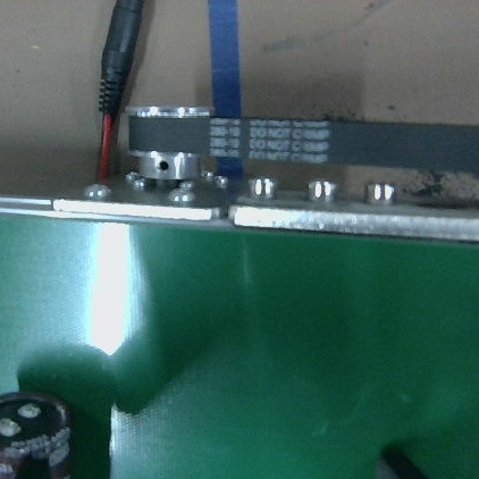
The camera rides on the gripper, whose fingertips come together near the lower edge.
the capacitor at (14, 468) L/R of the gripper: left
